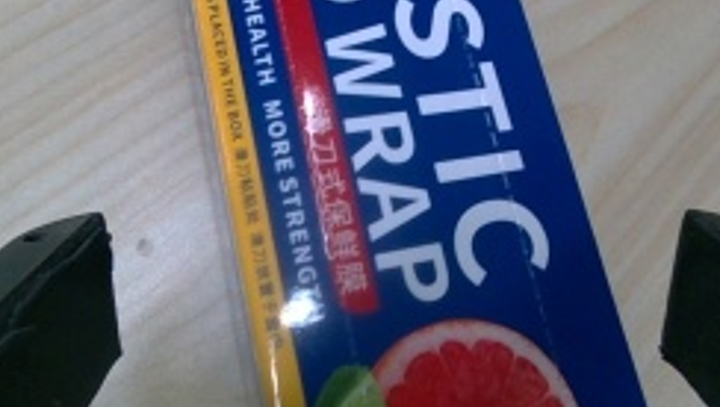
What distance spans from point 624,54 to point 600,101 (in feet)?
0.053

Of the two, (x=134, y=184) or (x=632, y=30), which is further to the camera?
(x=632, y=30)

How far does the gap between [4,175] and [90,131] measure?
0.78 inches

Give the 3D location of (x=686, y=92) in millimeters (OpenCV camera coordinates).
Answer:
(84, -29, 170)

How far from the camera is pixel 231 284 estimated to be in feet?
0.441

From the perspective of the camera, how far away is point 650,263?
155mm

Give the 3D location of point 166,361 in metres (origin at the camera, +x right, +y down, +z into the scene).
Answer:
(-0.039, 0.032, 0.128)

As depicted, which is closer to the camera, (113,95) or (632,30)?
(113,95)

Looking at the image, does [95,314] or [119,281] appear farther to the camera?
[119,281]

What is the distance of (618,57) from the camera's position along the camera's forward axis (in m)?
0.169

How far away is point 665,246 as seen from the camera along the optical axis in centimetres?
15.7

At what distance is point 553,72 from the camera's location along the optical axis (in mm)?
164

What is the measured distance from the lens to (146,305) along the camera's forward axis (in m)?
0.130

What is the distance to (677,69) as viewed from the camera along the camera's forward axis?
17.1 cm

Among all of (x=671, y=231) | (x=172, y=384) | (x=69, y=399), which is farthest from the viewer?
(x=671, y=231)

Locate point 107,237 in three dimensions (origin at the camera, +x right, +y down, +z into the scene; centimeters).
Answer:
(-3.7, 0.5, 9.1)

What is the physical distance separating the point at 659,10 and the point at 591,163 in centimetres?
5.1

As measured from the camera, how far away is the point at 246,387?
0.130 meters

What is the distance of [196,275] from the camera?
133 millimetres

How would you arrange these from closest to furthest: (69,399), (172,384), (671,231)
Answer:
(69,399) → (172,384) → (671,231)

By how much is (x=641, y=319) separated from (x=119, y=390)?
0.116 metres

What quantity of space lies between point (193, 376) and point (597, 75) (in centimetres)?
12.2

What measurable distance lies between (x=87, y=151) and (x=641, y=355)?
0.132m
